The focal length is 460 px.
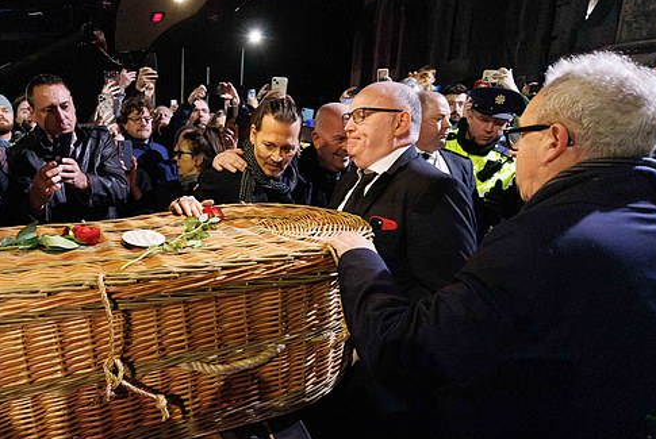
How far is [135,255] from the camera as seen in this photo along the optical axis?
3.71 ft

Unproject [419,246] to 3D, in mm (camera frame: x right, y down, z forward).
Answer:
(329, 96, 1668)

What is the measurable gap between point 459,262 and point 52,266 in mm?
1238

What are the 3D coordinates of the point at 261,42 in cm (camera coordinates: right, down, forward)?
(-227, -604, 1553)

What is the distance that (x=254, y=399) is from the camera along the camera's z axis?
1176 mm

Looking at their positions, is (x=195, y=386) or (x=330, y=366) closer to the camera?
(x=195, y=386)

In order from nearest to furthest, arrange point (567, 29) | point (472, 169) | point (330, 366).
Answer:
point (330, 366) < point (472, 169) < point (567, 29)

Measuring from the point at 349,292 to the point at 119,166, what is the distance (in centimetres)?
203

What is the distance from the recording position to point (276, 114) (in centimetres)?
226

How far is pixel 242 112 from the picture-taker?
7293mm

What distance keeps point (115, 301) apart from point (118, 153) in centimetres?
200

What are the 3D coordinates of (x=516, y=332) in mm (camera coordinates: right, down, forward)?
(381, 230, 951)

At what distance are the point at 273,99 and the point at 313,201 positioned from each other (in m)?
0.72

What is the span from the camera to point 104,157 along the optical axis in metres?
2.56

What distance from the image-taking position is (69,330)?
0.91 metres

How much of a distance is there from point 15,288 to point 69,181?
1.35 meters

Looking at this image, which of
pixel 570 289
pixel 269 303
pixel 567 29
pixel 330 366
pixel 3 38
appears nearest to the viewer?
pixel 570 289

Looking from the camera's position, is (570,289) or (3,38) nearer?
(570,289)

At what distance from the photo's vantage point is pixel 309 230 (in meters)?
1.38

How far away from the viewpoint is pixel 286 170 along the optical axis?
2.64 meters

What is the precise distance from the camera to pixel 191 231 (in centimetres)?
132

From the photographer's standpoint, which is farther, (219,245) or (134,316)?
(219,245)

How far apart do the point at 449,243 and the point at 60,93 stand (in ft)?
6.69
